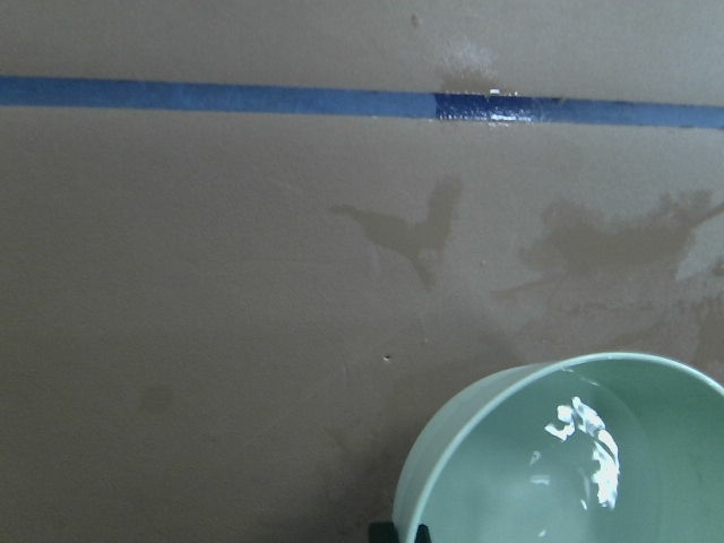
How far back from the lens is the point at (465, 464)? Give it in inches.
roughly 7.4 inches
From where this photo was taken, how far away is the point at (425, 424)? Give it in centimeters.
roughly 20.3 centimeters
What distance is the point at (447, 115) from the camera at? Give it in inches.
roughly 8.1 inches
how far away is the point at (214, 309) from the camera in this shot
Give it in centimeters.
roughly 18.5 centimeters
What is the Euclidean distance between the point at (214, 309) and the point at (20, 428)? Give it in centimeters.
roughly 7.2 centimeters
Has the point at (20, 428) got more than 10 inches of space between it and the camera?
no
